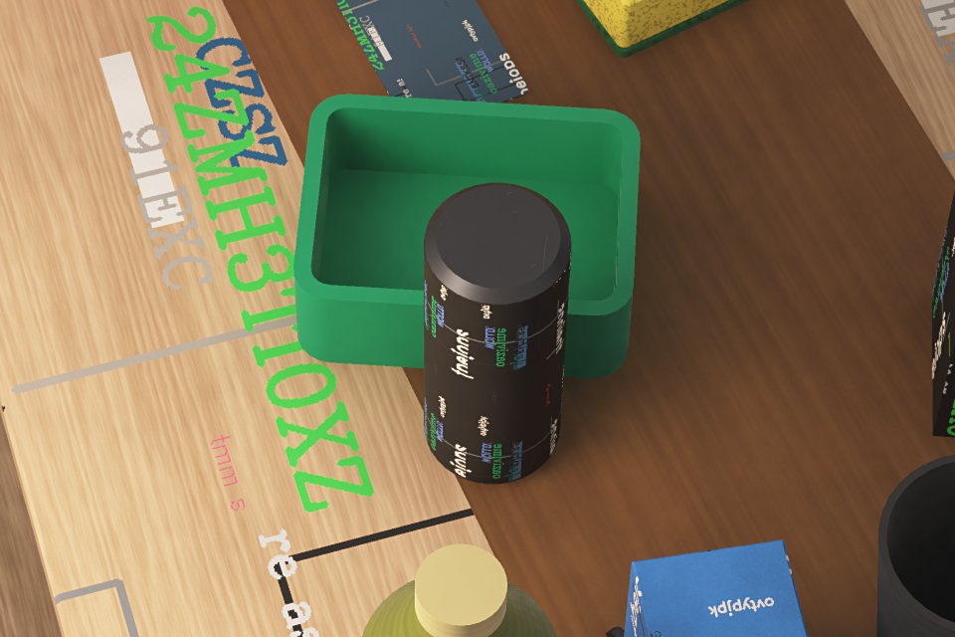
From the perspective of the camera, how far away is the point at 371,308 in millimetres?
1321

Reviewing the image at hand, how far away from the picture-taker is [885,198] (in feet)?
4.60

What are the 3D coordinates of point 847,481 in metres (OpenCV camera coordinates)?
(0.143, 0.063, 1.329)

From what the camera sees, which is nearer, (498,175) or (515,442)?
(515,442)

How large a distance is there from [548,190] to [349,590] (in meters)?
0.20

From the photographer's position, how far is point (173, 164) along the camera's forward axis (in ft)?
4.62

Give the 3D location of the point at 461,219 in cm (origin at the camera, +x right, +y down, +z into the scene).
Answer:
(-0.6, -3.6, 123.1)

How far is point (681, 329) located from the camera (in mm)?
1366

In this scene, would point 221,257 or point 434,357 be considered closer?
point 434,357

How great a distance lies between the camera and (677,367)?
4.450ft

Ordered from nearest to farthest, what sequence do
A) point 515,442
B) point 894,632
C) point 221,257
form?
1. point 894,632
2. point 515,442
3. point 221,257

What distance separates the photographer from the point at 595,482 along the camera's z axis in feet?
4.36

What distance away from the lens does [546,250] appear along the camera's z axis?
4.016ft

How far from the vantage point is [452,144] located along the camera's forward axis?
138.5cm

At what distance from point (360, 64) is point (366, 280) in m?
0.11

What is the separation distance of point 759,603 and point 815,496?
0.12 metres

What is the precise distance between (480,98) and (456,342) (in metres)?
0.21
